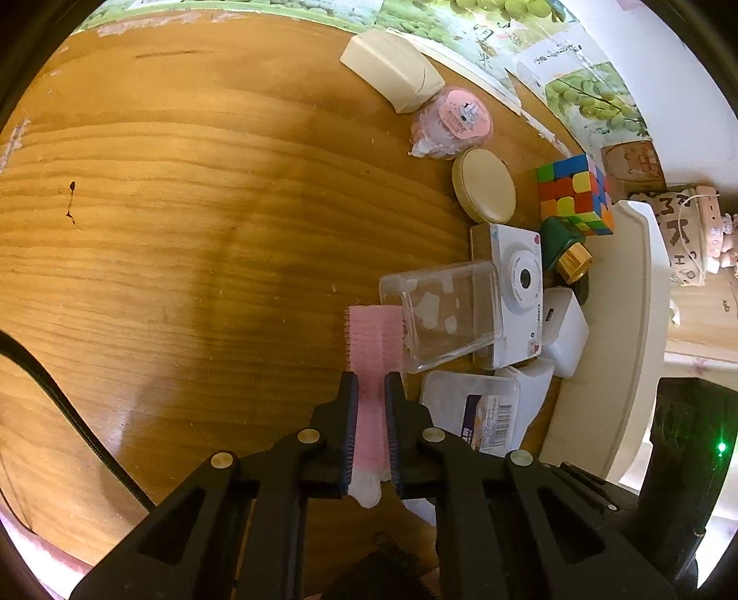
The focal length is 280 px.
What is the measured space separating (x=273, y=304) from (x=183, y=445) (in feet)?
0.295

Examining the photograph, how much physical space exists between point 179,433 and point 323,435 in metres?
0.092

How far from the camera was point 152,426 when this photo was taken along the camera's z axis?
4.05 inches

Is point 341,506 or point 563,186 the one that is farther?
point 563,186

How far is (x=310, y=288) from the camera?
0.133 m

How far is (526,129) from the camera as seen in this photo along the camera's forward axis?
197mm

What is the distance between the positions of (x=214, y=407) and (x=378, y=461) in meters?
0.085

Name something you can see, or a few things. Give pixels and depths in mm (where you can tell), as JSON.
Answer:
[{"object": "round lens", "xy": [517, 286], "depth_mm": 156}, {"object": "black cable", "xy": [69, 406]}, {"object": "cream round lidded tin", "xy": [485, 189], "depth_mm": 154}, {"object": "wooden tabletop", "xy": [185, 231], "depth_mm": 107}, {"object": "clear empty rectangular plastic box", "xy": [443, 319]}, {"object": "multicoloured puzzle cube", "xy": [577, 194], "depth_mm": 166}]

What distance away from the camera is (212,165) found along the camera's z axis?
10.8 cm

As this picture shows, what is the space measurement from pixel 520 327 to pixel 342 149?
0.152 metres

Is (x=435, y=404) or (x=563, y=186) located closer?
(x=435, y=404)

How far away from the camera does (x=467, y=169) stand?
149 millimetres

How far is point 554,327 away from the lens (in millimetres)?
178

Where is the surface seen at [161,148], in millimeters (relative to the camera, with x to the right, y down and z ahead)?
(-104, -80, 95)

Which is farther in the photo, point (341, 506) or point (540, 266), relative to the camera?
point (540, 266)

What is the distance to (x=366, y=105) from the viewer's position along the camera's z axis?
13.6 centimetres

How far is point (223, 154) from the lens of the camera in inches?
4.33

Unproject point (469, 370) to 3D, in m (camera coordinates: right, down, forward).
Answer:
(0.066, 0.041, 0.176)
